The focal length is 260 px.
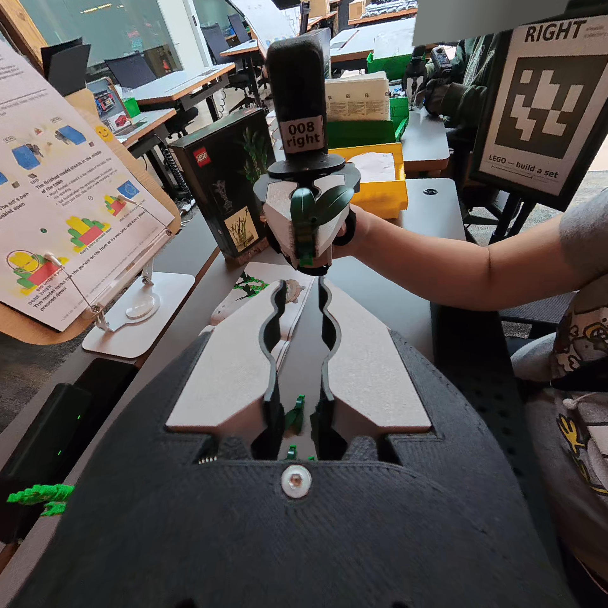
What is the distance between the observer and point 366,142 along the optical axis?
0.819m

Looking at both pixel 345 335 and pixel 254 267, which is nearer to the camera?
pixel 345 335

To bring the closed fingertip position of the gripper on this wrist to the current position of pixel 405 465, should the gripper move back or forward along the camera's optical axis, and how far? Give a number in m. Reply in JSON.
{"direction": "back", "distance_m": 0.097}

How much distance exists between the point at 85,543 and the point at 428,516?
6.2 centimetres

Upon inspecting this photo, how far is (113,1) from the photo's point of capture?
384.2 centimetres

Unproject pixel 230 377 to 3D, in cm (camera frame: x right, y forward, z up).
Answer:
(-2.2, 7.7, -2.2)

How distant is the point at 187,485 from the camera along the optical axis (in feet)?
0.163

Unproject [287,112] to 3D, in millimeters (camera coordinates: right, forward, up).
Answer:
(-15, 227, 170)

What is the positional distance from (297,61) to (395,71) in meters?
1.599

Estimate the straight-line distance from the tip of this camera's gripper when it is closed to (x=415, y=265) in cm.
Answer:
26.3

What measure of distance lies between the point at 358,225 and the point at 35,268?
0.432 m

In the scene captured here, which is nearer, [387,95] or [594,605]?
[594,605]

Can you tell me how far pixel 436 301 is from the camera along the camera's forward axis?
396 mm

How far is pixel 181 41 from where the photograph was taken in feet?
16.376

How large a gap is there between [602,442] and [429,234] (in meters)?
0.442

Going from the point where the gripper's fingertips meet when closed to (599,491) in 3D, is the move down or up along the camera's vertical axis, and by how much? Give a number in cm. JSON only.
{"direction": "down", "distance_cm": 21.2}

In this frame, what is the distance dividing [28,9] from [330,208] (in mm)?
5420

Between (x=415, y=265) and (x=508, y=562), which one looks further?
(x=415, y=265)

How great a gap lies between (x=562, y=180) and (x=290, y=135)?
0.598m

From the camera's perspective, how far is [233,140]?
0.476 meters

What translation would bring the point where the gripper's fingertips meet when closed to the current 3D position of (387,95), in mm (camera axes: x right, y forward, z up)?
(229, 547, 559)

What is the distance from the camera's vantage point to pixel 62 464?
0.383m

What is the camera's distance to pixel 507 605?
3.7 cm

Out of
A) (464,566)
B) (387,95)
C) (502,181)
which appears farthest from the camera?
(387,95)

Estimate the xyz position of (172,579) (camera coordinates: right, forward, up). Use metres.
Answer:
(-0.020, 0.039, -0.042)

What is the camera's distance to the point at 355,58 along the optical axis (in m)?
1.533

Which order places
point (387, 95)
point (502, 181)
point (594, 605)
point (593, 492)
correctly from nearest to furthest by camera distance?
point (593, 492) → point (594, 605) → point (502, 181) → point (387, 95)
